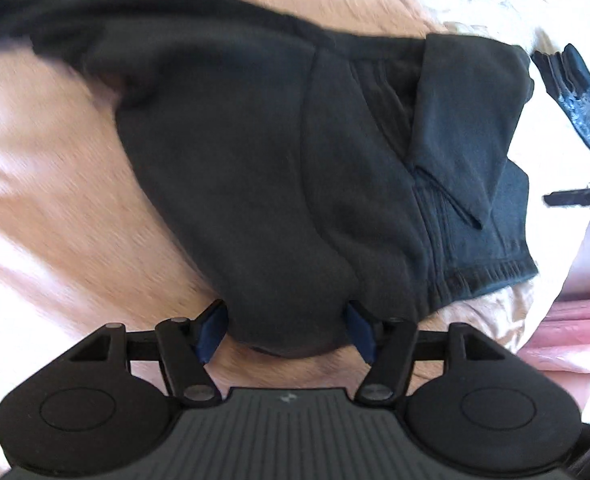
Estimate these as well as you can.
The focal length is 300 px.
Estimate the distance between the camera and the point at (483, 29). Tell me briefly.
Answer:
It's roughly 42.4 centimetres from the lens.
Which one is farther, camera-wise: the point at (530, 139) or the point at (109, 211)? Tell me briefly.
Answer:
The point at (530, 139), by depth.
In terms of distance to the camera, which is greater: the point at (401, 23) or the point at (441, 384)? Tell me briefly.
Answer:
The point at (401, 23).
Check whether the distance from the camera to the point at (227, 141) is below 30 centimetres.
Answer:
Yes.
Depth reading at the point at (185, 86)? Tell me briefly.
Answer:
17.3 centimetres.
